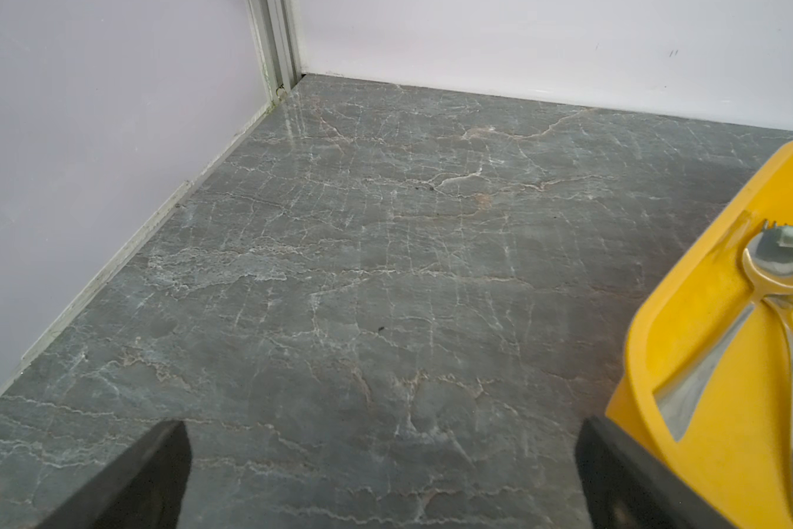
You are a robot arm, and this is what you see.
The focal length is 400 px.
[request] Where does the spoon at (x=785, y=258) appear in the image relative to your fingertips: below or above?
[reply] The spoon at (x=785, y=258) appears above the fingertips in the image.
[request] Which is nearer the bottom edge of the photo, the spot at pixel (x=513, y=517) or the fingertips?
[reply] The spot at pixel (x=513, y=517) is nearer the bottom of the photo than the fingertips.
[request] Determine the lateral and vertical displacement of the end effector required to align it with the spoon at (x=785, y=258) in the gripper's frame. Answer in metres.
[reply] The gripper should go 0.233 m right and 0.032 m down.
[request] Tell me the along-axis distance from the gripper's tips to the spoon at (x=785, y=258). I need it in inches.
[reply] Approximately 4.9 in.
